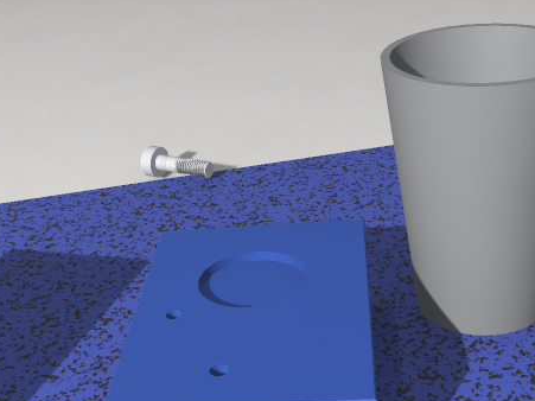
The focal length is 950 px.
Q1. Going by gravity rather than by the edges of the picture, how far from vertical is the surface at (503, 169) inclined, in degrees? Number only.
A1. 6

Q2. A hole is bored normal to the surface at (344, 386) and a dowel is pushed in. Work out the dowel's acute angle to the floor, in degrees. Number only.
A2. 90

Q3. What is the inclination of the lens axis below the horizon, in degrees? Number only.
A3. 25

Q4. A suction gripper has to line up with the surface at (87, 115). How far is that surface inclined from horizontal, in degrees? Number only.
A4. 0

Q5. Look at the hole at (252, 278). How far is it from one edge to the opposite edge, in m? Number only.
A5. 0.03

